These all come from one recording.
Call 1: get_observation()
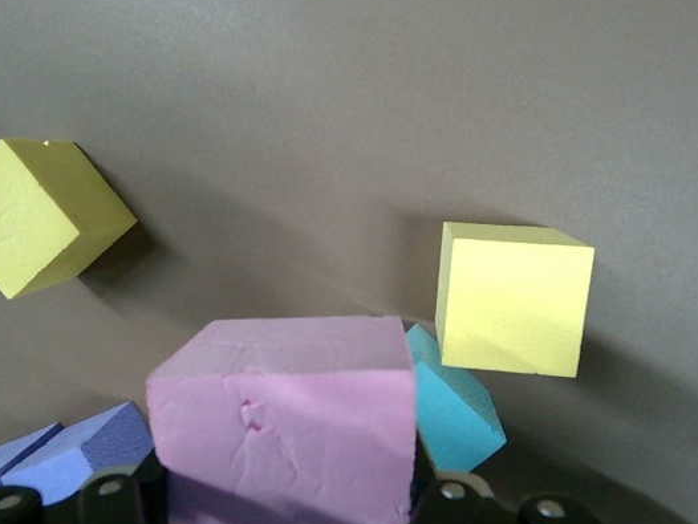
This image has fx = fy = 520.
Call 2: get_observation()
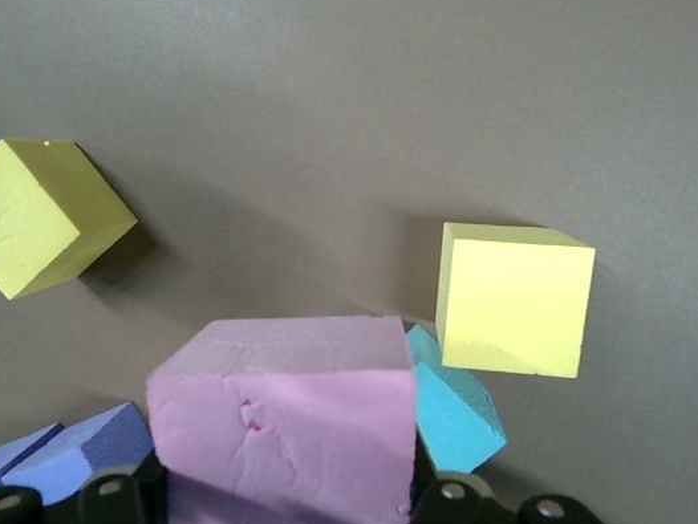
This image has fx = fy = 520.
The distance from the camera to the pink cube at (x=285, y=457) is 0.116 metres.
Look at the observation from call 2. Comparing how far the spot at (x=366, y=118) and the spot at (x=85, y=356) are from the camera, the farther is the spot at (x=85, y=356).
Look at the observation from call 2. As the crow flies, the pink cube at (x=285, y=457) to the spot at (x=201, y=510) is 0.025 metres.
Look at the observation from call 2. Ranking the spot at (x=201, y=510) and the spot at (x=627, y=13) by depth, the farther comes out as the spot at (x=627, y=13).
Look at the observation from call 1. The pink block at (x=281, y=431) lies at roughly 0.114 metres from the camera.
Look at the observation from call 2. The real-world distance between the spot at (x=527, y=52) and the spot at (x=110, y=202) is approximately 0.245 metres.
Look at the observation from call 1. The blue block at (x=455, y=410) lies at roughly 0.248 metres from the camera.
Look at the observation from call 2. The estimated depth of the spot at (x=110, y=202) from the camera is 0.296 metres.
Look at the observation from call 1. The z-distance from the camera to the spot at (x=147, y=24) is 0.288 metres.
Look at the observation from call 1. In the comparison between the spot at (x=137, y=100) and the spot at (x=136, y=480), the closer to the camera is the spot at (x=136, y=480).
